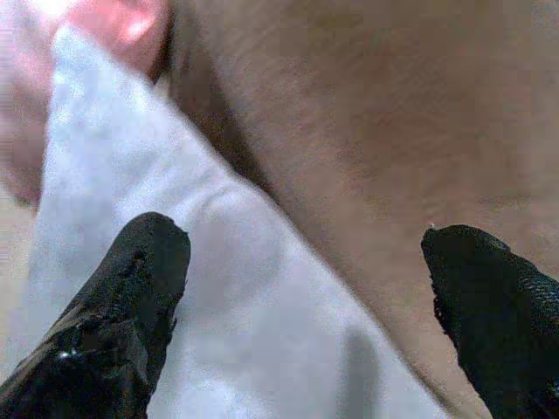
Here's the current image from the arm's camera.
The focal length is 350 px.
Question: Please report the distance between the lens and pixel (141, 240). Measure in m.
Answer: 0.079

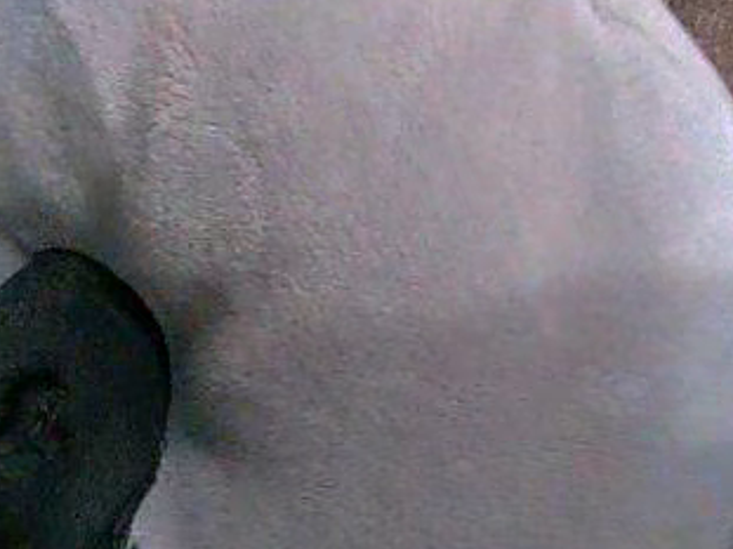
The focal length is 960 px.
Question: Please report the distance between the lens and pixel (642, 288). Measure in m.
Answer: 0.085

